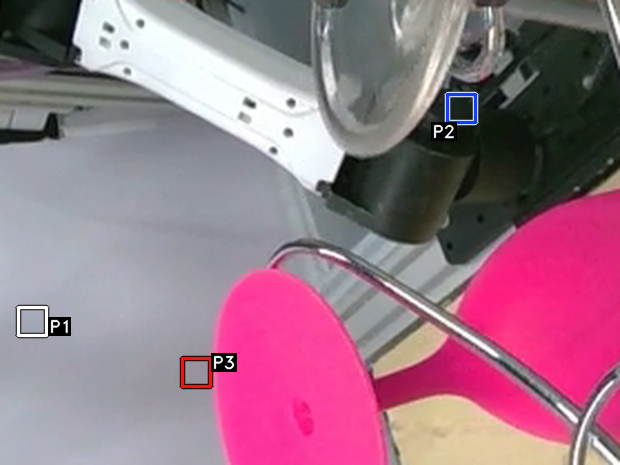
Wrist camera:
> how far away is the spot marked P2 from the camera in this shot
About 517 mm.
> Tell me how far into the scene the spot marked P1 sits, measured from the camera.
About 720 mm.
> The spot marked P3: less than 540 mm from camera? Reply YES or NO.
NO.
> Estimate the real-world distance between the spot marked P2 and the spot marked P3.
About 352 mm.
